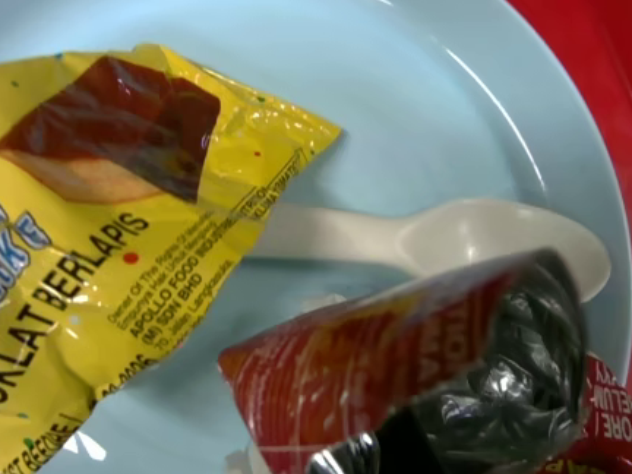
Compared with the fingertips, the white spoon sits off to the side by 0.027 m to the right.
The vertical component of the white spoon's offset from the gripper axis, in the wrist image, is 0.020 m up.
The fingertips would draw even with the white spoon after a forward move of 0.041 m.
